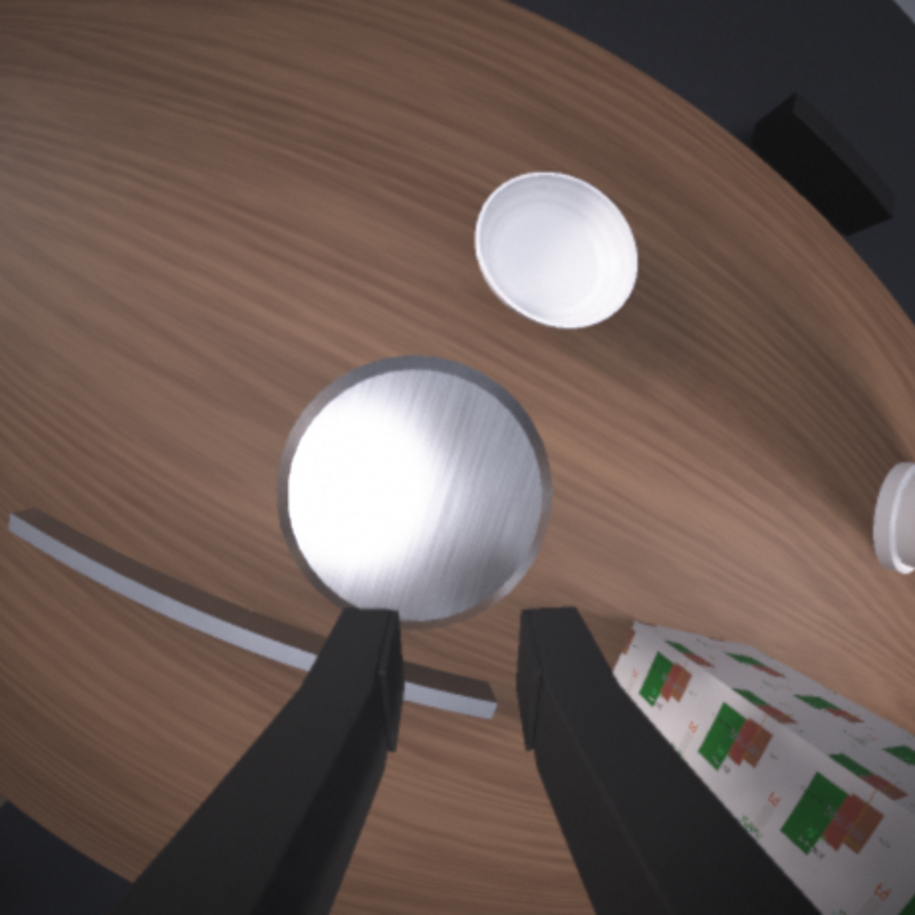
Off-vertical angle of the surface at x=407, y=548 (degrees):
90
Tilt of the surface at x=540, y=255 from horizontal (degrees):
0
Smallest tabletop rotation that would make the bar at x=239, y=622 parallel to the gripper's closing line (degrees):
20
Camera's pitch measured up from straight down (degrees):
8
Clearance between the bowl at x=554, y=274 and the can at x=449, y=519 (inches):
2
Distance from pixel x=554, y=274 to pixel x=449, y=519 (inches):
7
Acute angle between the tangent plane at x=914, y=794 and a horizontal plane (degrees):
90
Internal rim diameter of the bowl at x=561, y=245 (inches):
3
